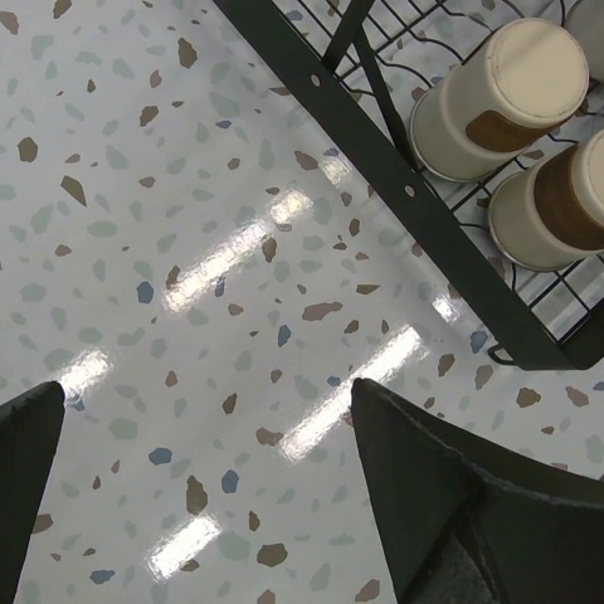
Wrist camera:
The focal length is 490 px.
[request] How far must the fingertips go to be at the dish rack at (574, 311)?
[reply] 358 mm
